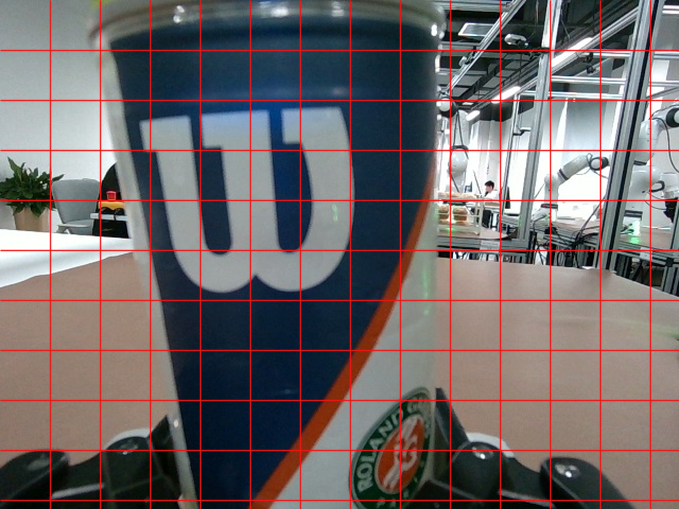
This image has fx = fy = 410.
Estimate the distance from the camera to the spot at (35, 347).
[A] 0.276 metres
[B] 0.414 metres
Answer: B
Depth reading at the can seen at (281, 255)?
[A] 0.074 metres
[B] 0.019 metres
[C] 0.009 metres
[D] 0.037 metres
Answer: A
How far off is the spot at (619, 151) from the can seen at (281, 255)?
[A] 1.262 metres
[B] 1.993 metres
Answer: A
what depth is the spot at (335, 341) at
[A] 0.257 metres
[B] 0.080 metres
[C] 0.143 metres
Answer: B
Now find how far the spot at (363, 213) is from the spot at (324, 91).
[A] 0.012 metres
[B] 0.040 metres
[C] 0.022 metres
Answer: C
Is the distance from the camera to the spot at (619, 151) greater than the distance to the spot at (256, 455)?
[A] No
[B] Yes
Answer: B
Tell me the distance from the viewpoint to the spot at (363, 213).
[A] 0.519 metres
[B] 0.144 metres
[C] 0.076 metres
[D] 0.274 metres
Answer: C
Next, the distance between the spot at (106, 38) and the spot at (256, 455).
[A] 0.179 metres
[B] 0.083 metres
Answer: B
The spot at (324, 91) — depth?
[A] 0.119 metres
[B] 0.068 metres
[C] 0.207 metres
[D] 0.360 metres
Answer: B
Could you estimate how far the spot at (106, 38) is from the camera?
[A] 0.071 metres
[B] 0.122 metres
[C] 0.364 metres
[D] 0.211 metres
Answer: A
